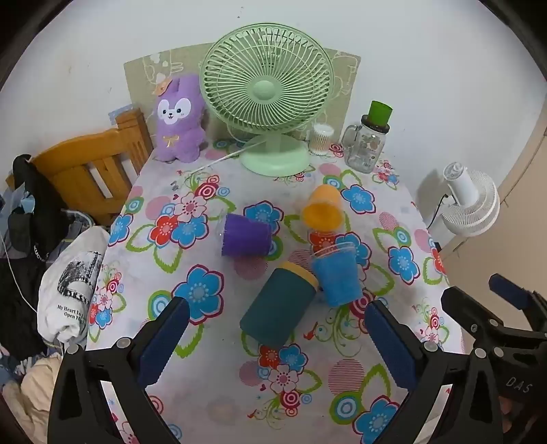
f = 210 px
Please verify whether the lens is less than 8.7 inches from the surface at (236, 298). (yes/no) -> No
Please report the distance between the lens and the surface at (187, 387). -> 8.7 inches
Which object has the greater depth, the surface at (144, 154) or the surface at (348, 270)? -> The surface at (144, 154)
